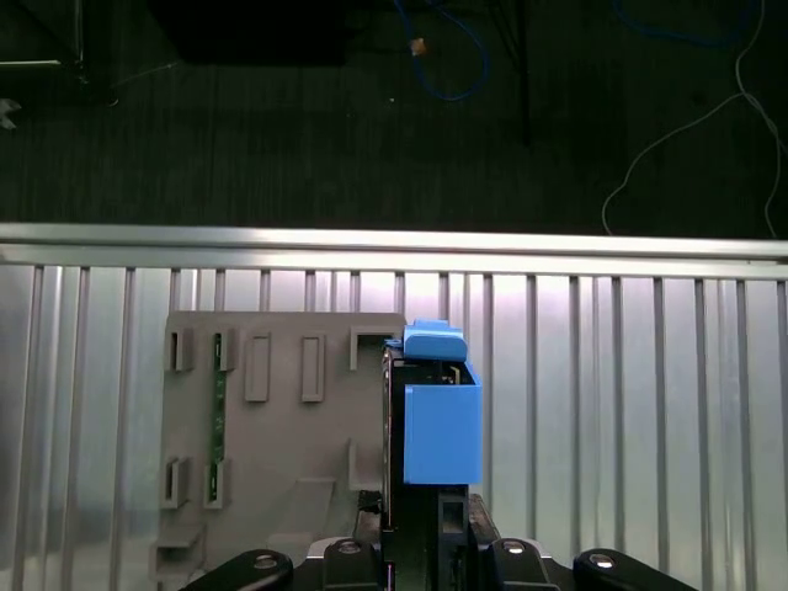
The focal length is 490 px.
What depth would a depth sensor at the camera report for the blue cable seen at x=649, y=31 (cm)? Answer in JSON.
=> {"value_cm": 131.8}
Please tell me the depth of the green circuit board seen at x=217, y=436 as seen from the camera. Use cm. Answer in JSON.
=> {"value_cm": 39.6}
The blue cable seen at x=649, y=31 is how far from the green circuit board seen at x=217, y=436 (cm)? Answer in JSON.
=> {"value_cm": 151.1}
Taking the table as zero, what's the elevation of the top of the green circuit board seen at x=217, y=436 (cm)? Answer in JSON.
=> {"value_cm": 3.0}
